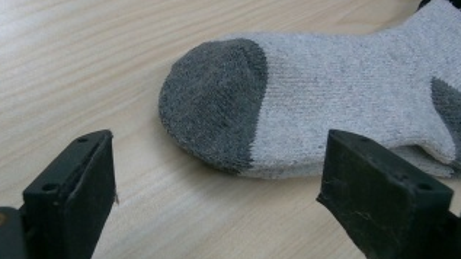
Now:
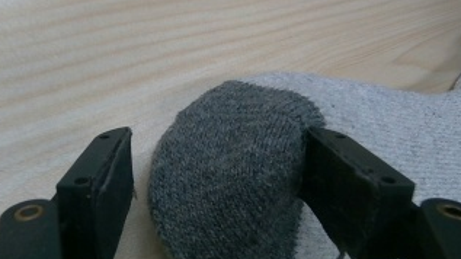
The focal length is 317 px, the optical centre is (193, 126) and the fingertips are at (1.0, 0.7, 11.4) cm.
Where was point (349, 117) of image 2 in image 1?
[285, 49]
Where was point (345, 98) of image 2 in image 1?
[285, 40]
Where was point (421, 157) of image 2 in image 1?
[348, 73]
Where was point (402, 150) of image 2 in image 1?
[331, 69]
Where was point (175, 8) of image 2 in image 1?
[158, 16]
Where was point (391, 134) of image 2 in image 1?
[323, 60]
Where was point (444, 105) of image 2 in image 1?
[370, 39]
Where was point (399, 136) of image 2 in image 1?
[329, 61]
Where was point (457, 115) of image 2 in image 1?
[381, 44]
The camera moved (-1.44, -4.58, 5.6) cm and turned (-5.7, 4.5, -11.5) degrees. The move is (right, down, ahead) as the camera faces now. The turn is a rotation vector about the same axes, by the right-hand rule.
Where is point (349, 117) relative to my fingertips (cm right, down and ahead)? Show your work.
Same point in image 1: (285, 49)
Lens distortion: small
Corrected for the turn = (285, 49) rotated by (5.7, -4.5, 11.5) degrees = (277, 35)
Shift in y = 35 − 117 = -82 px
Pixels from centre = 35 − 126 = -91 px
Depth = (focal length × move down − pixels from centre × move ahead) ÷ shift = (317 × (-4.58) − (-91) × 5.6) ÷ (-82) = (-1451.86 − (-509.6)) ÷ (-82) = -942.26 ÷ (-82) = 11.5 cm
Right of the camera = (x − centre x) × depth ÷ focal length = (349 − 193) × 11.5 ÷ 317 = 5.7 cm
Down from the camera = (y − centre y) × depth ÷ focal length = (117 − 126) × 11.5 ÷ 317 = -0.3 cm
Offset = (right, down, depth) − fingertips = (5.7, -0.3, 11.5) − (1.0, 0.7, 11.4) = (4.7, -1.0, 0.1) cm
Between the fingers? maybe
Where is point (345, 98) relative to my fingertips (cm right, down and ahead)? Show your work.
Same point in image 1: (285, 40)
Lens distortion: small
Corrected for the turn = (285, 40) rotated by (5.7, -4.5, 11.5) degrees = (279, 26)
Shift in y = 26 − 98 = -72 px
Pixels from centre = 26 − 126 = -100 px
Depth = (focal length × move down − pixels from centre × move ahead) ÷ shift = (317 × (-4.58) − (-100) × 5.6) ÷ (-72) = (-1451.86 − (-560)) ÷ (-72) = -891.86 ÷ (-72) = 12.4 cm
Right of the camera = (x − centre x) × depth ÷ focal length = (345 − 193) × 12.4 ÷ 317 = 5.9 cm
Down from the camera = (y − centre y) × depth ÷ focal length = (98 − 126) × 12.4 ÷ 317 = -1.1 cm
Offset = (right, down, depth) − fingertips = (5.9, -1.1, 12.4) − (1.0, 0.7, 11.4) = (4.9, -1.8, 1.0) cm
Between the fingers? no
